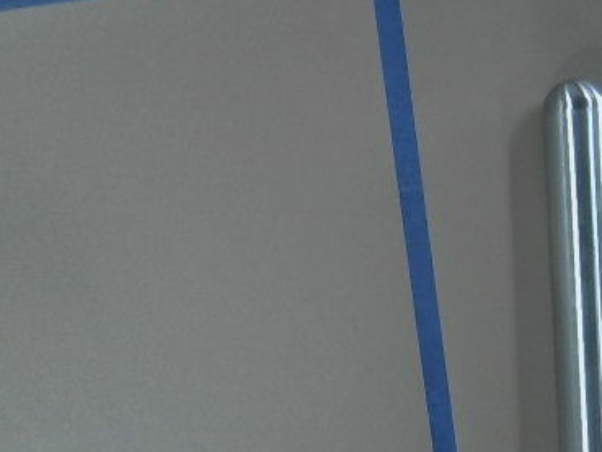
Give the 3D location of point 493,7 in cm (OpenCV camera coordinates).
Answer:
(7.4, -8.4, 29.3)

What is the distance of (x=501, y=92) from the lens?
29.5cm

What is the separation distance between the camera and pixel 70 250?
312 mm

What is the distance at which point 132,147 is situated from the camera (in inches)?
12.11

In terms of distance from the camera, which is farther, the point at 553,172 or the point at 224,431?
the point at 224,431

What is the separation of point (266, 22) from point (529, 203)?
124 mm

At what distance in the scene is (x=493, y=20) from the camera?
0.293 meters

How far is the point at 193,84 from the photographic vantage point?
304 millimetres

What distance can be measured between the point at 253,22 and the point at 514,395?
0.595ft

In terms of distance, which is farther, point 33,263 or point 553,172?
point 33,263

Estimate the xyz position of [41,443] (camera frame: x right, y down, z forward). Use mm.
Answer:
(-106, 89, 318)

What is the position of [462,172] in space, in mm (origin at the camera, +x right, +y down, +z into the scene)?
(64, -21, 298)

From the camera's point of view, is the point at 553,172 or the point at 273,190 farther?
the point at 273,190

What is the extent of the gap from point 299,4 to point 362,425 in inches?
6.66

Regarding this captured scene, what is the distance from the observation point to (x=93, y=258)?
1.023ft

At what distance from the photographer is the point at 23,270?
31.4 centimetres

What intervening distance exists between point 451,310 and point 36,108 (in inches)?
7.12

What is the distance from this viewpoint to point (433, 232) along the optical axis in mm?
300

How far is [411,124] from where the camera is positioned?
11.75 inches

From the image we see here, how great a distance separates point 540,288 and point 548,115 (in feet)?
0.226

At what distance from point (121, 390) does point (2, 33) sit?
0.481 ft
